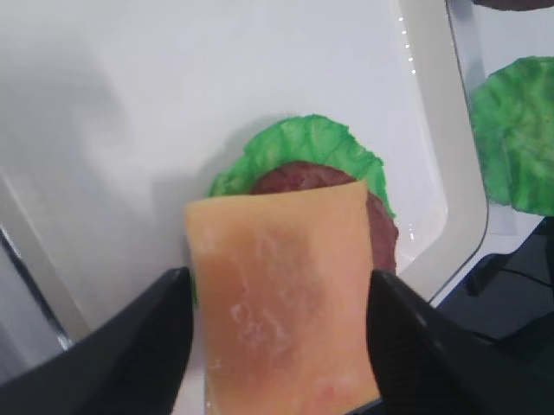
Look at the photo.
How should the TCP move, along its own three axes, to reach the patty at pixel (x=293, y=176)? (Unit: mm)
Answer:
Right 5 millimeters, up 15 millimeters and forward 51 millimeters
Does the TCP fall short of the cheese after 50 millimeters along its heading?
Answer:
No
